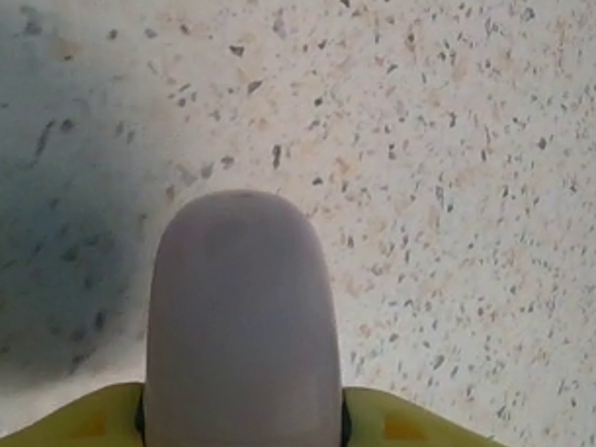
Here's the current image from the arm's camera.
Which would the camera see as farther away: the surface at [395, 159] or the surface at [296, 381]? The surface at [395, 159].
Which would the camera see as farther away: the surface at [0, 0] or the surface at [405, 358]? The surface at [405, 358].
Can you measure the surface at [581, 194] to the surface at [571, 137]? 0.8 inches.
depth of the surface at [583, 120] 9.3 inches.
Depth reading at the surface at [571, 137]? 9.1 inches.
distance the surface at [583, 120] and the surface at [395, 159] 3.6 inches.
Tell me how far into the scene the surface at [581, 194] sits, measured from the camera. 9.4 inches.
